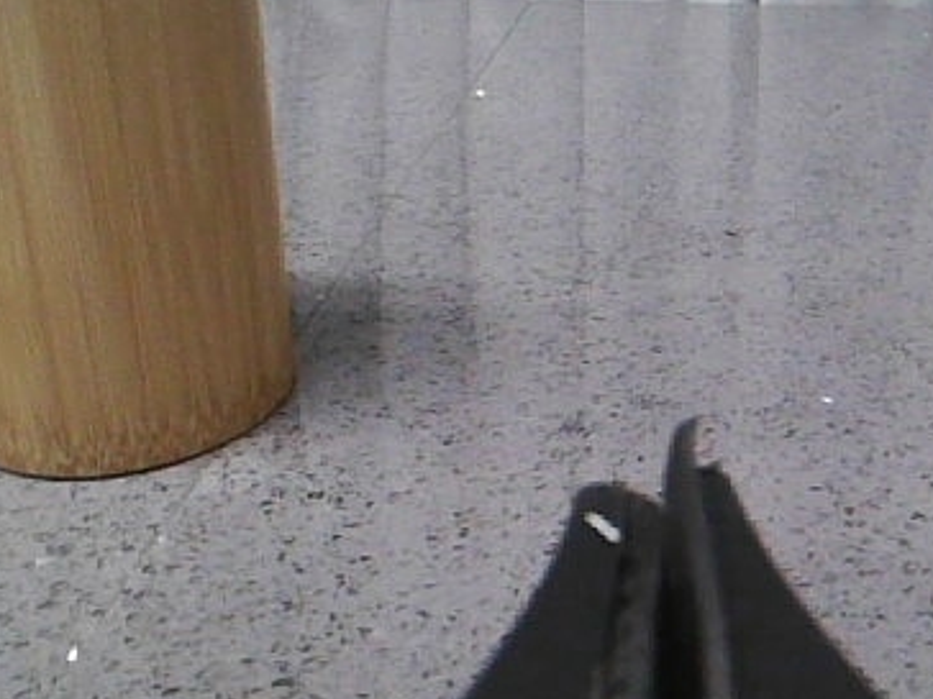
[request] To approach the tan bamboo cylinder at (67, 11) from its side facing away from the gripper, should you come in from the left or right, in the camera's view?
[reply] left
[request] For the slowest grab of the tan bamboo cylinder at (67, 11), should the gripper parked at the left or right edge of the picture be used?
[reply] right
